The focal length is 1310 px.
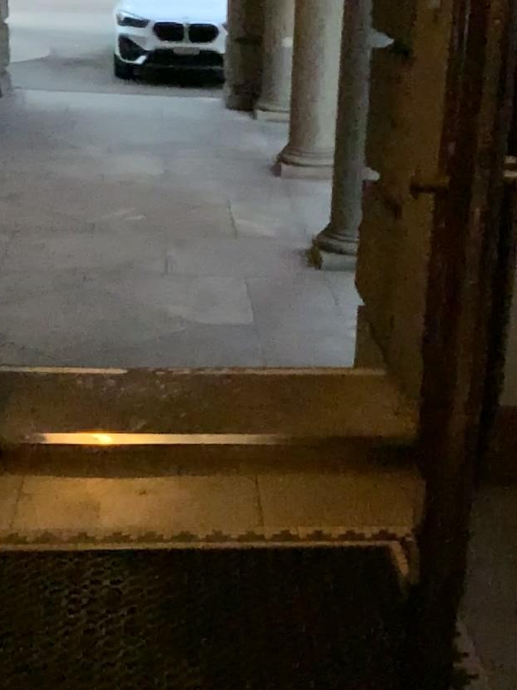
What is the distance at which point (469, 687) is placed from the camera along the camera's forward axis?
248 cm

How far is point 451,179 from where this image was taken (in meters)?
2.23

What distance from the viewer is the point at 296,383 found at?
157 inches

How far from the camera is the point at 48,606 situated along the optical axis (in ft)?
9.24

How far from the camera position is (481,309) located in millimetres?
2228

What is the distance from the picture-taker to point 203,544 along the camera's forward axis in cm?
310

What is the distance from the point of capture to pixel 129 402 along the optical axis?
382 centimetres

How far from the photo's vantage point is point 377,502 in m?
3.33

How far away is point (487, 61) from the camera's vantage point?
231 centimetres
